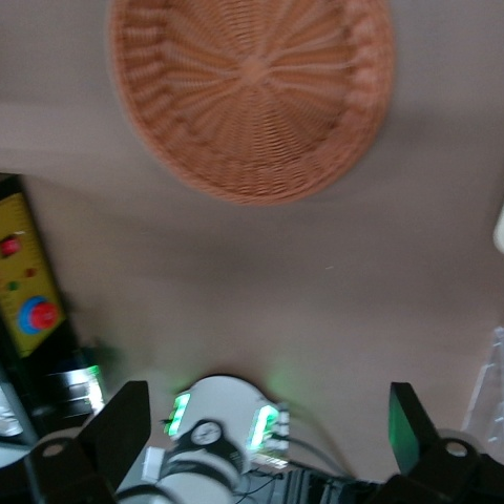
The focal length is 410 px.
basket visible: Yes
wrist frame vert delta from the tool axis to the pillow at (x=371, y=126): Can't see any pillow
